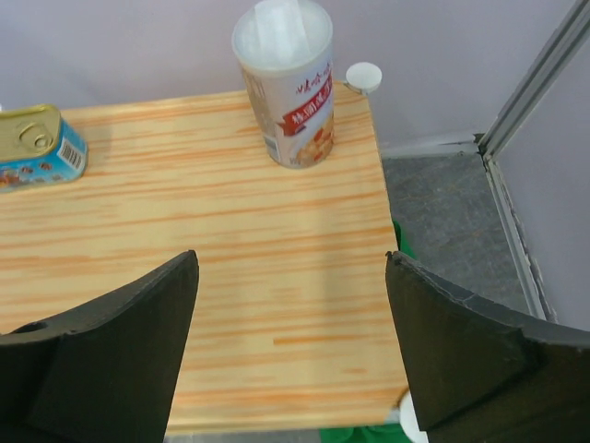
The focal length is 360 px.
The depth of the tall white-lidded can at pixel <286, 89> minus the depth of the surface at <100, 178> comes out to -11.0 cm.
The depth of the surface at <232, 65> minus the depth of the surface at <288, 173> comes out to 18.7 cm.
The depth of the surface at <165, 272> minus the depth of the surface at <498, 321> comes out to 3.9 cm.
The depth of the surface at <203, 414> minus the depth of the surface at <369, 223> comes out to -4.8 cm.
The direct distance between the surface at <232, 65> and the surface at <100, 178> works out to 26.8 cm.
